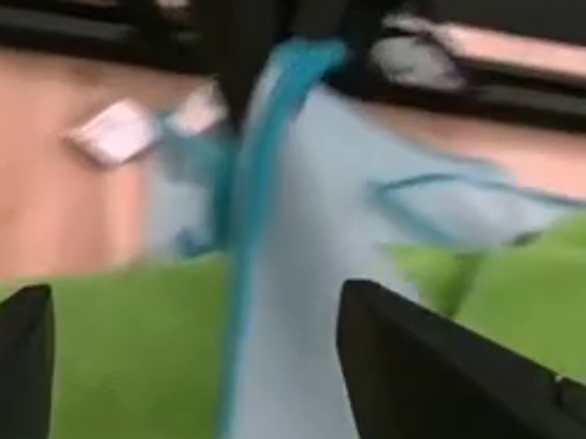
Operator: If you measured from the camera, would the spot at pixel (563, 78) or the spot at pixel (134, 145) be closer?
Robot: The spot at pixel (134, 145).
Operator: If you measured from the camera, would the spot at pixel (514, 169) or the spot at pixel (26, 402) be closer?
Robot: The spot at pixel (26, 402).
Operator: If you measured from the camera, would the spot at pixel (134, 89) or the spot at pixel (505, 145) be closer?
Robot: The spot at pixel (134, 89).
Operator: Find the distance between the spot at pixel (505, 145) and the spot at pixel (164, 71).
Robot: 9.6 inches.
Operator: Estimate the camera's range to the spot at pixel (164, 71).
Robot: 19.8 inches.
Operator: Give an estimate of the distance between the spot at pixel (514, 169) and the spot at pixel (134, 145).
Robot: 10.5 inches.
